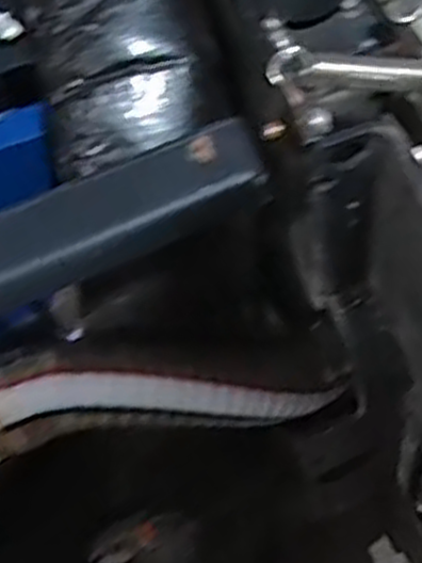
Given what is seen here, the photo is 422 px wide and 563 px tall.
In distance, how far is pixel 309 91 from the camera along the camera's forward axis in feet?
0.92

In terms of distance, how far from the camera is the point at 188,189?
249 mm

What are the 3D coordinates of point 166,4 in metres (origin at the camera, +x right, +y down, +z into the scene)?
(-0.017, -0.106, 0.321)

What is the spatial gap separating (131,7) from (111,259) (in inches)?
4.35

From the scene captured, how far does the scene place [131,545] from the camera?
0.34 metres

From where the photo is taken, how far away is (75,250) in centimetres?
25.2

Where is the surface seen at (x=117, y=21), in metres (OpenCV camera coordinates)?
(-0.035, -0.096, 0.312)

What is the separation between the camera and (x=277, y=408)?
32.8 cm

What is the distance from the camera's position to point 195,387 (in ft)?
1.00

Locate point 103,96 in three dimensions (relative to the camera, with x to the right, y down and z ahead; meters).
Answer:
(-0.039, -0.068, 0.312)

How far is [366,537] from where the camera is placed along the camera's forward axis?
2.027 ft

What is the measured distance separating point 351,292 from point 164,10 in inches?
5.57

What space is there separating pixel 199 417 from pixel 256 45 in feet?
0.47

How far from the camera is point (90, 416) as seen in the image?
11.66 inches

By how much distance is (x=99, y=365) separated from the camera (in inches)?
11.72
